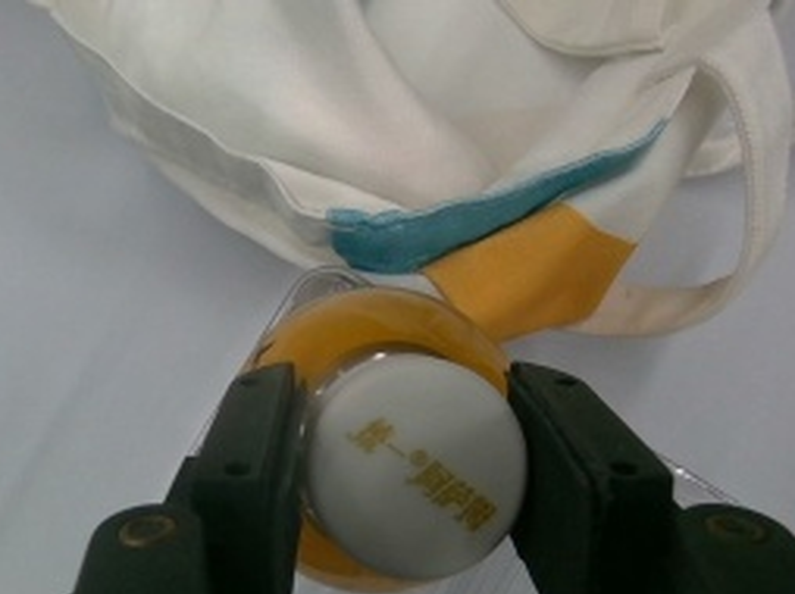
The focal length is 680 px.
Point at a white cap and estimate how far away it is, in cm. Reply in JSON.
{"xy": [417, 448], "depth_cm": 9.0}
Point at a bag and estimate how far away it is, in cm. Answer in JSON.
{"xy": [446, 145], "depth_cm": 19.4}
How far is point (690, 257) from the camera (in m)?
0.27
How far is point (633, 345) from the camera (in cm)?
26.5
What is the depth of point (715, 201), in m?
0.27
